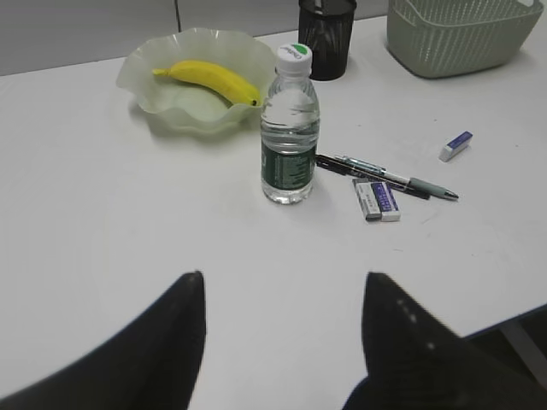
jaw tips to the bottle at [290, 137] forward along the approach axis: 0.288 m.
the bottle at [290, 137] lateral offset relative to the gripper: Right: 0.011 m.
